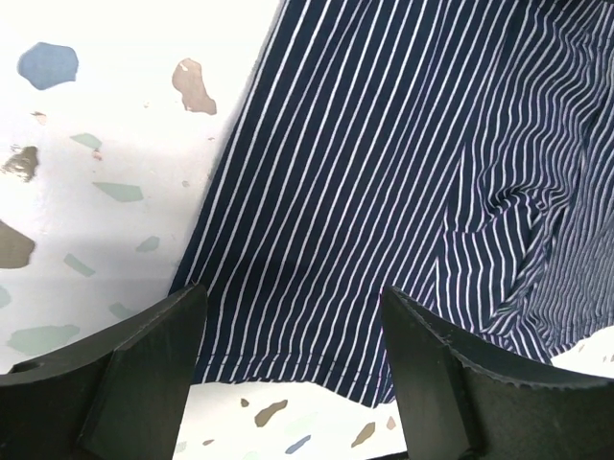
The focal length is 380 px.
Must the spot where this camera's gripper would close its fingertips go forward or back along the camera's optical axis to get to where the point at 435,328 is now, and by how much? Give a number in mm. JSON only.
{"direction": "back", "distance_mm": 49}

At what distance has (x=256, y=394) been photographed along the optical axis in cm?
18.2

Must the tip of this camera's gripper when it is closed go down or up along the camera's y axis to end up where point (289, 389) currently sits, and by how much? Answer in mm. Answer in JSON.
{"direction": "down", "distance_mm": 55}

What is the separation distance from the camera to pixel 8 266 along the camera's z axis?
12.0cm

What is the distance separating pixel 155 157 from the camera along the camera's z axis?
0.13 meters

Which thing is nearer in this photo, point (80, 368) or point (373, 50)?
point (80, 368)

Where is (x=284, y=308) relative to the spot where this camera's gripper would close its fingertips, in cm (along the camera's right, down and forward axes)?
(-0.5, 1.0, 2.3)

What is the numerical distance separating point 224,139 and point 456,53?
112mm

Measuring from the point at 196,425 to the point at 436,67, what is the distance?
19.7 cm

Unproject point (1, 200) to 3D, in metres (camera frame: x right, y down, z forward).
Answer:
(-0.096, -0.010, 0.114)

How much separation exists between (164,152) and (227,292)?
6.2 cm

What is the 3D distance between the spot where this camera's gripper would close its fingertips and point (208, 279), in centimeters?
3.5

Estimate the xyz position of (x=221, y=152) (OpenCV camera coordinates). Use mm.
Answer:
(-34, -30, 137)

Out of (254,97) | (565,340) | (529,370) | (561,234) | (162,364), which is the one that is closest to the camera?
(529,370)

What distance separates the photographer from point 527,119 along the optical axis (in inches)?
7.76

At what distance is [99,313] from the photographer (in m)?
0.14

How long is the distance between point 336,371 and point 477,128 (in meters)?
0.14

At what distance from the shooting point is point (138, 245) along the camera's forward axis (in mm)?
136

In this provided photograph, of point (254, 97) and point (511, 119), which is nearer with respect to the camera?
point (254, 97)

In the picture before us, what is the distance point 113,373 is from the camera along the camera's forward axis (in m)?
0.08

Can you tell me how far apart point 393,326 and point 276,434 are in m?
0.11

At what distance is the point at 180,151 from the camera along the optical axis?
13.1 cm

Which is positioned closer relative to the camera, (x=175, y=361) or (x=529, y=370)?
(x=529, y=370)

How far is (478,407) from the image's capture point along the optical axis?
67 mm

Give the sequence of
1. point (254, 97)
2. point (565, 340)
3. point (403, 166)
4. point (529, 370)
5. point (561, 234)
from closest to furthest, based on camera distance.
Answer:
1. point (529, 370)
2. point (254, 97)
3. point (403, 166)
4. point (561, 234)
5. point (565, 340)

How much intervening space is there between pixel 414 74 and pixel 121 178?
12.5 cm

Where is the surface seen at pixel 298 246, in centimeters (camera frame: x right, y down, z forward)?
(-0.6, 0.6, 16.4)
